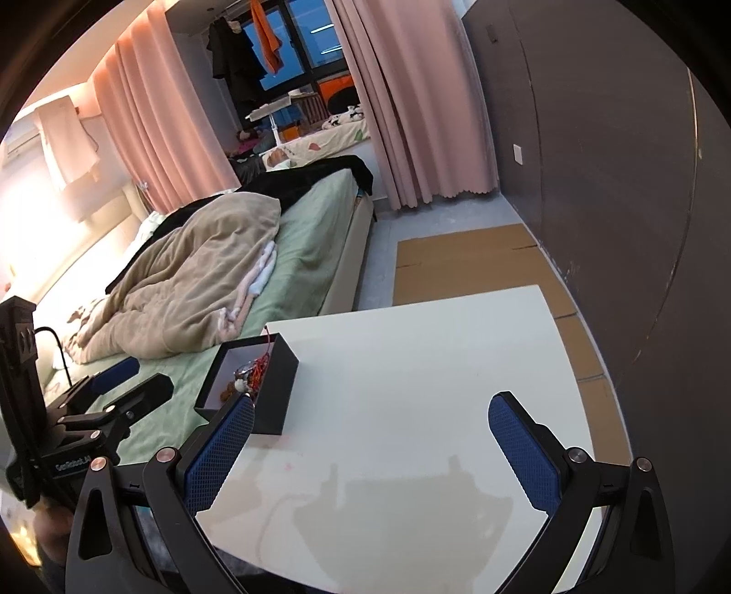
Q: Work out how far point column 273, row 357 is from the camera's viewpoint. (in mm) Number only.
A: 323
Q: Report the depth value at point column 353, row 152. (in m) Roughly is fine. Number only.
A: 1.52
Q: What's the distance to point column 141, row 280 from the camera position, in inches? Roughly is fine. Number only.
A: 30
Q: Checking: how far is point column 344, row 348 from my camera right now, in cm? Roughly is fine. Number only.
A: 38
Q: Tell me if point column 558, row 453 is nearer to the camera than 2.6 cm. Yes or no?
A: No.
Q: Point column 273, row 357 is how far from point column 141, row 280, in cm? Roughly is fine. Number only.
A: 83
